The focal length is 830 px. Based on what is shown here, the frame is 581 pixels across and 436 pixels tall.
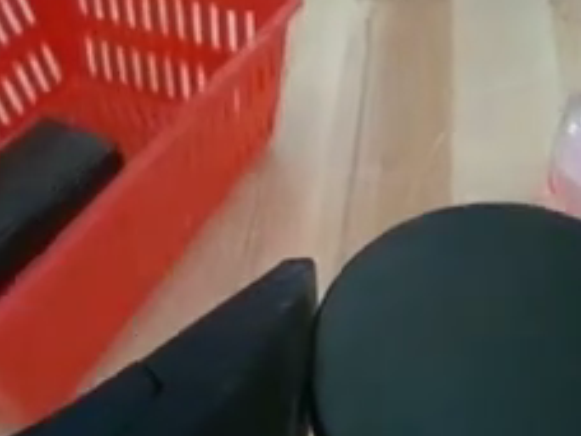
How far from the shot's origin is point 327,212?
27.7 centimetres

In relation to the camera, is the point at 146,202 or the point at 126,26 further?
the point at 126,26

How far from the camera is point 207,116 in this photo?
24.2 cm

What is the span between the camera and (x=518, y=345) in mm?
93

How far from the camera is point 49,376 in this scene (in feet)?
0.734

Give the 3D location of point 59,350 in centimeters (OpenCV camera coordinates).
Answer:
(-5.6, 3.2, 22.1)

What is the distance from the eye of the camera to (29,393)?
0.219 m

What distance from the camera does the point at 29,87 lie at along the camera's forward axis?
0.320m

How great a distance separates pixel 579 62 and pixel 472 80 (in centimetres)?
4.6

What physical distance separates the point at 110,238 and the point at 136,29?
0.116 meters

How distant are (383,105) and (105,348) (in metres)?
0.134

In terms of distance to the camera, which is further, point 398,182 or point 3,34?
point 3,34

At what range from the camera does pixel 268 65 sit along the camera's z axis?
267mm

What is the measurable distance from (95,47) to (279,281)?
24.8 cm

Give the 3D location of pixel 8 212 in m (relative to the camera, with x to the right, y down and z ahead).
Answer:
(-0.082, -0.002, 0.263)

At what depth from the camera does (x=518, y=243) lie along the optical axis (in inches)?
4.03

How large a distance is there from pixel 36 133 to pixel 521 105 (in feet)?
0.563

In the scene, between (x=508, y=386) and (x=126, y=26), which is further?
(x=126, y=26)

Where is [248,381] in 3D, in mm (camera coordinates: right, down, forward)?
(-3, 14, 76)

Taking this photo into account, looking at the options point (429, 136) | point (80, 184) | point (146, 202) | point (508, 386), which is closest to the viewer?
point (508, 386)

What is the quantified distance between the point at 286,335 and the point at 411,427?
1.7cm

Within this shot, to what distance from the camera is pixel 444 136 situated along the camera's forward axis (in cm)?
29.6

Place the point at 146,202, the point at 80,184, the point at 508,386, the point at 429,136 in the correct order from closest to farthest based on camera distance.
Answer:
the point at 508,386, the point at 146,202, the point at 80,184, the point at 429,136
